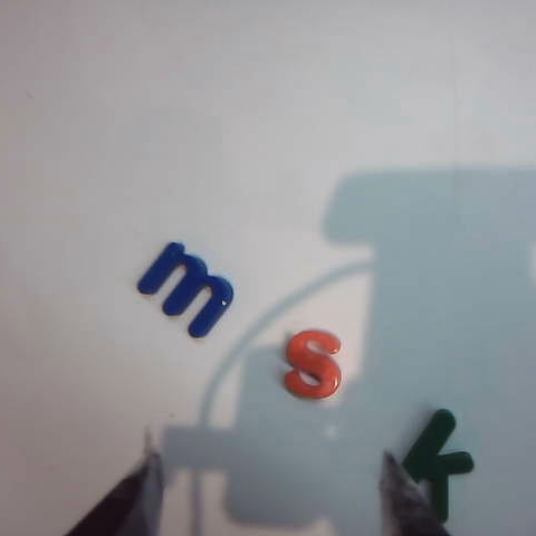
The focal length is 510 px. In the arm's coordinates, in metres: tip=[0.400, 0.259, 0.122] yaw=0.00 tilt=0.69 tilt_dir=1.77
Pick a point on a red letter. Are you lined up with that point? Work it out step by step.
Red letter: at (315, 363)
Spot straight below the gripper: (333, 402)
Gap right in the image ≈ -0.006 m
Gap up in the image ≈ 0.014 m
Image right, in the arm's axes = (cos(yaw), sin(yaw)) = (cos(0.00), sin(0.00)) = (1.000, 0.000)
Image up, in the arm's axes = (-sin(yaw), cos(yaw)) = (0.000, 1.000)
Move = gap right · image right + gap up · image up = -0.006 · (1.000, 0.000) + 0.014 · (0.000, 1.000) = (-0.006, 0.014) m
Goal = tip + move = (0.400, 0.259) + (-0.006, 0.014) = (0.394, 0.273) m
Length of the move = √((-0.006)² + 0.014²) = 0.015 m
Lined up (within 0.02 m)? 0.015 < 0.02, so yes
